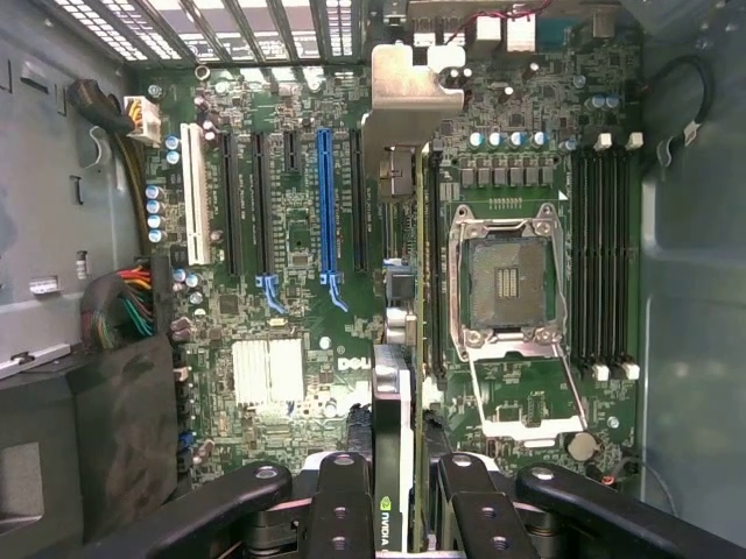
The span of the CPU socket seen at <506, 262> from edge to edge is 3 in.
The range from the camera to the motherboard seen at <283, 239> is 12 in.
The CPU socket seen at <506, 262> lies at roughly 12 in from the camera.
